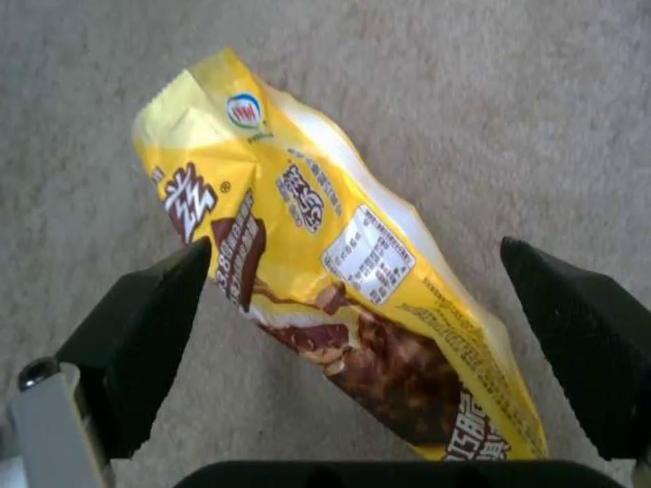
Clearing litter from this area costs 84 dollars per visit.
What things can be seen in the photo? a wrapper, gripper fingers and a grey surface
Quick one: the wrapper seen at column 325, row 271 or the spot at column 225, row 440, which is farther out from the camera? the spot at column 225, row 440
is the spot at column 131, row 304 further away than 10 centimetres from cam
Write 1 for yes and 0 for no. 0
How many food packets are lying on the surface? There is one food packet.
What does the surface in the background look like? grey with a mottled, speckled look
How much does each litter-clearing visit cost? 84 dollars
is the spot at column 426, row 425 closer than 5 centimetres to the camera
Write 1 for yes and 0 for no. 0
